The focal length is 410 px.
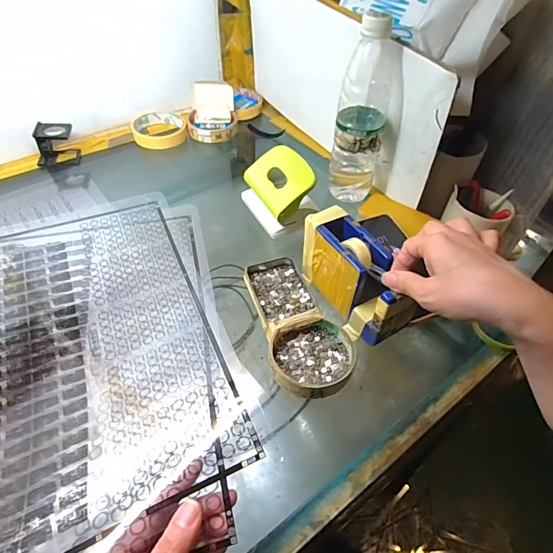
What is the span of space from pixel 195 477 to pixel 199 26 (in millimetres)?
686

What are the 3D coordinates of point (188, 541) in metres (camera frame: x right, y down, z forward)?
(-0.053, 0.164, 0.253)

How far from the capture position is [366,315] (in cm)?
40.8

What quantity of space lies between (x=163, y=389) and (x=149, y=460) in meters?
0.066

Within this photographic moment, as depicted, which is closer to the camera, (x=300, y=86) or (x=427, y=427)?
(x=427, y=427)

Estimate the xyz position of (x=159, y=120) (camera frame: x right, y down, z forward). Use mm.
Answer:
(-200, -268, 716)

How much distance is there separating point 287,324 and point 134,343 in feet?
0.503

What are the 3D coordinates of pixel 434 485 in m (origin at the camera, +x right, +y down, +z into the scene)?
(0.420, 0.554, 1.044)

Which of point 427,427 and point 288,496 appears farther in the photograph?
point 288,496

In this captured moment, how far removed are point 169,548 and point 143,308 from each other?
24.9 cm

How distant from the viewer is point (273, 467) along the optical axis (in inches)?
19.69

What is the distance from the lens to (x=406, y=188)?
1.833 ft

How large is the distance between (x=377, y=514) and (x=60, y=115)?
1100mm

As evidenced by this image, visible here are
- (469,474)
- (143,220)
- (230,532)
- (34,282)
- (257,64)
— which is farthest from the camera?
(469,474)

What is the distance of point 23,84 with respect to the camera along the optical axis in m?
0.612

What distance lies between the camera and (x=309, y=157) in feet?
2.258

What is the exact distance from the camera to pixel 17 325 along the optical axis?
433 mm

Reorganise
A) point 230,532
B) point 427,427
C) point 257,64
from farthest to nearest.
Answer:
1. point 257,64
2. point 427,427
3. point 230,532

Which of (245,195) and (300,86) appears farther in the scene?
(300,86)

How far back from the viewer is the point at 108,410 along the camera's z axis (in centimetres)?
35.0

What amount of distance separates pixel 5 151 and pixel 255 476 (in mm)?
585

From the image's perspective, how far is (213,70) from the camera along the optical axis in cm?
73.3

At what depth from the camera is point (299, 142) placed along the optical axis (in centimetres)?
70.1
